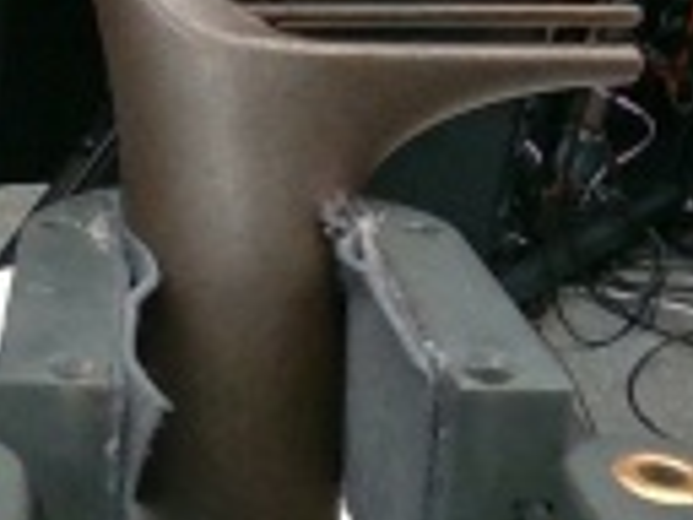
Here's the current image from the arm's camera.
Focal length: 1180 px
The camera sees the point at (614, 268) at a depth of 76.0 in.
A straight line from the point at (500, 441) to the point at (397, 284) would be 0.7 in long.
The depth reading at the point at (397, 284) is 3.5 in.
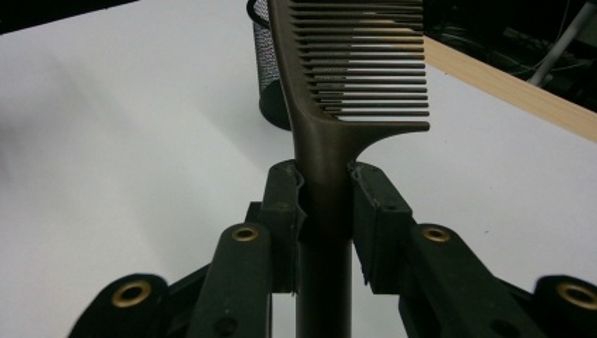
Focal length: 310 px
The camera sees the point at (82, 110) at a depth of 11.8 in.
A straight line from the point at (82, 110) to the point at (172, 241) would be 7.4 in long.
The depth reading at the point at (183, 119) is 11.6 in.
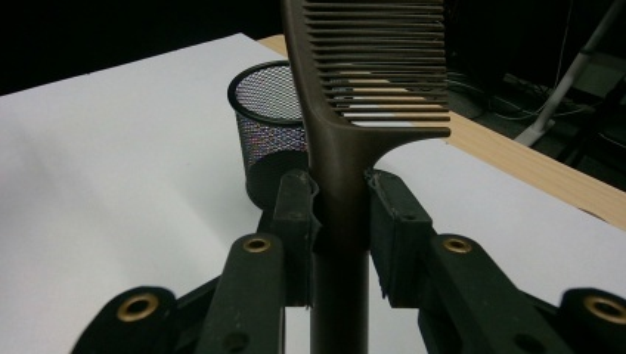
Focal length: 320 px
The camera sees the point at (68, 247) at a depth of 9.6 in.
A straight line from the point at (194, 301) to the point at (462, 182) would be 11.6 in long.
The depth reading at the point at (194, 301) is 2.6 in.
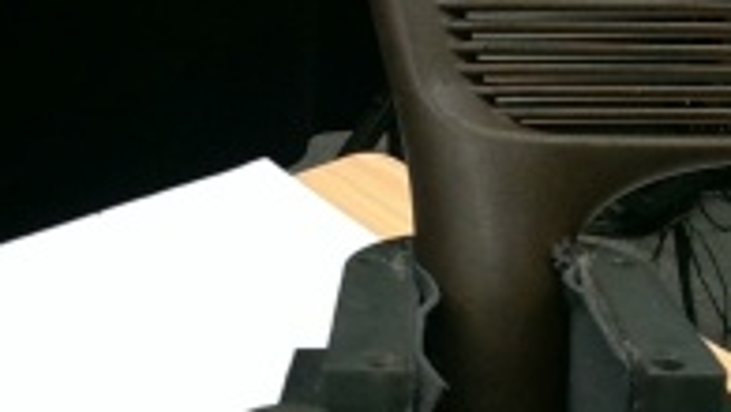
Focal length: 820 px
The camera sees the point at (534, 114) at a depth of 3.9 in.
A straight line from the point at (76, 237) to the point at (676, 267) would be 51.6 in long.
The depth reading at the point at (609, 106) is 4.0 in.
